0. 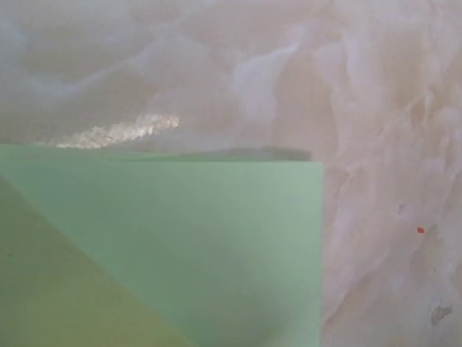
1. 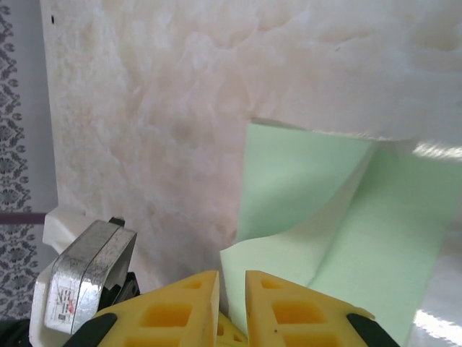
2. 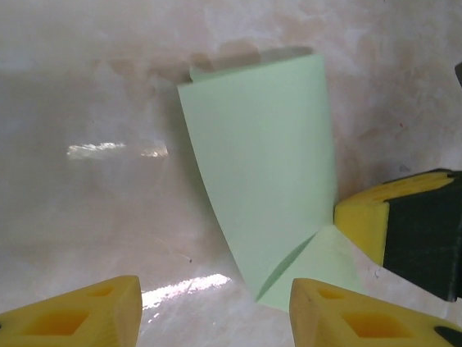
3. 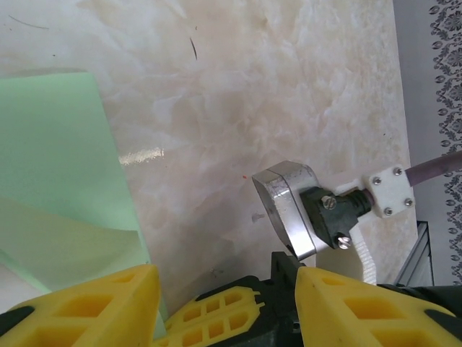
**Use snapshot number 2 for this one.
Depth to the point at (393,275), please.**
Estimated at 246 millimeters.

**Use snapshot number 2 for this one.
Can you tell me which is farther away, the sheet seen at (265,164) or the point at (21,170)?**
It would be the sheet seen at (265,164).

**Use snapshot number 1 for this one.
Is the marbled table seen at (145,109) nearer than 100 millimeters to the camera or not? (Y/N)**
N

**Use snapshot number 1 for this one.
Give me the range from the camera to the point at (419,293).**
Close to 105 millimeters.

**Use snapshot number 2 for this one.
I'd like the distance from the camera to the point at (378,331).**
73 millimeters or so.

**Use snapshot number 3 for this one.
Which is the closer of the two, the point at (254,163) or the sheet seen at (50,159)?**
The sheet seen at (50,159), by the look of it.

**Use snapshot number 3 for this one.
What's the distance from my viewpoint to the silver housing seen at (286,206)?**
121 millimeters from the camera.

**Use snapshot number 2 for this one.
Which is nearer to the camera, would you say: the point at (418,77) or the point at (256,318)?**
Closer: the point at (256,318)

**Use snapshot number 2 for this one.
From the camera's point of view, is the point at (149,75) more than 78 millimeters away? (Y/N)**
Y

